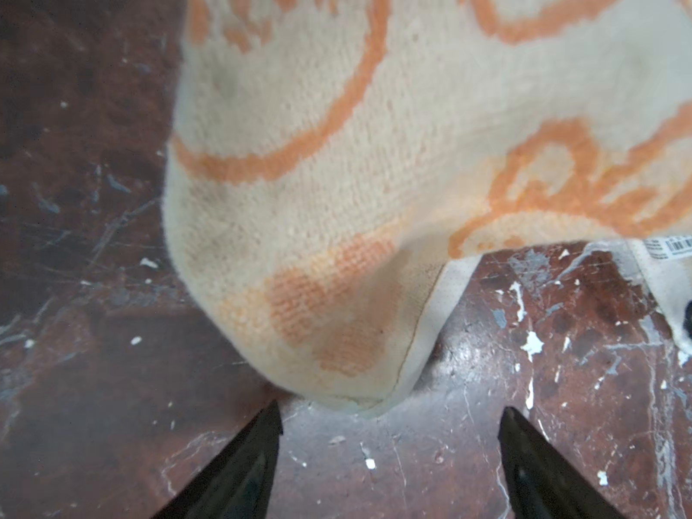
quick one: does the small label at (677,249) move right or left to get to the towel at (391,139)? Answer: Left
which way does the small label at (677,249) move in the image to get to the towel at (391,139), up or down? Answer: Up
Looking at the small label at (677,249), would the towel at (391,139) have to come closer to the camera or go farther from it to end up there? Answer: Farther
